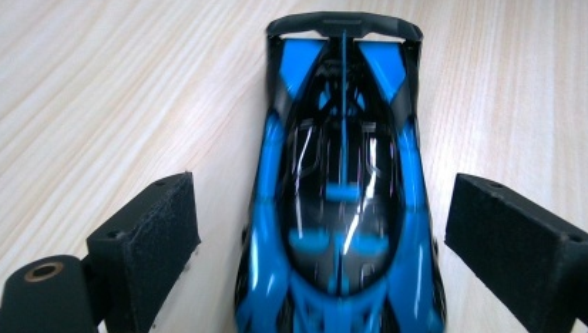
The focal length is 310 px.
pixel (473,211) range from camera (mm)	84
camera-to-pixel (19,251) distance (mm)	130
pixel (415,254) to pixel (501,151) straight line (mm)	82
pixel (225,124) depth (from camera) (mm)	155
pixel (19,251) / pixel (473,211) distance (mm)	173
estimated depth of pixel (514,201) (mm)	73
